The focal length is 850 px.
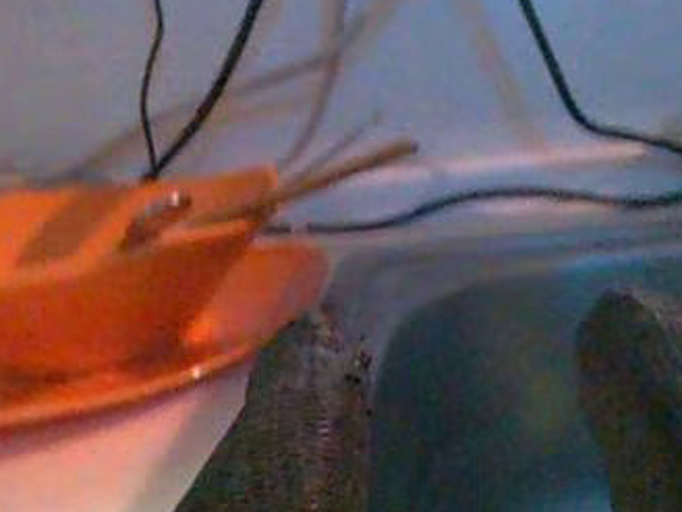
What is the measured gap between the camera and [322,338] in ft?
0.304

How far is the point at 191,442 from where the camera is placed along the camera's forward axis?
0.992 ft

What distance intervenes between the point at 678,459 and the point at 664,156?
485 mm

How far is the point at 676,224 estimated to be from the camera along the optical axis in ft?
1.532

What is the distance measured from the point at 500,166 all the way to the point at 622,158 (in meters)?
0.077

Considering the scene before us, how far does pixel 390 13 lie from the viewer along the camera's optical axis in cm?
51.8

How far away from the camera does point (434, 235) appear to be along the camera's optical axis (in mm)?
512

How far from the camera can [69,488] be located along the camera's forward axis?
0.933 feet

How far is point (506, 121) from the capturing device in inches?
20.97

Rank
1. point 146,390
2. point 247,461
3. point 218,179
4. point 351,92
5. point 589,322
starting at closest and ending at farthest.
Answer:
1. point 247,461
2. point 589,322
3. point 146,390
4. point 218,179
5. point 351,92

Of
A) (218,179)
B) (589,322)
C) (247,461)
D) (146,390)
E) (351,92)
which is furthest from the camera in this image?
(351,92)

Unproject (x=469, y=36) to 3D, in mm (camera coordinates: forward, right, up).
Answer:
(517, 79, 135)

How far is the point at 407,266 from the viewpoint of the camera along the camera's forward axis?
18.35 inches

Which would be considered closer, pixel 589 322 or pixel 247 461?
pixel 247 461

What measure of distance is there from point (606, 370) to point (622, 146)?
1.525 ft

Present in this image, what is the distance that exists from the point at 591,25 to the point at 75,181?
34.2 centimetres

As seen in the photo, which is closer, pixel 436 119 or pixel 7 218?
pixel 7 218

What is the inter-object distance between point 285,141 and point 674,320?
18.79 inches

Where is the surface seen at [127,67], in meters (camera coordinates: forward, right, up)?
(0.541, -0.132, 0.117)

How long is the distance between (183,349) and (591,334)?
0.981 feet

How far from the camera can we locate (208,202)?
445 mm

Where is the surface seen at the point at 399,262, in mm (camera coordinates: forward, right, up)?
(474, 33, -4)
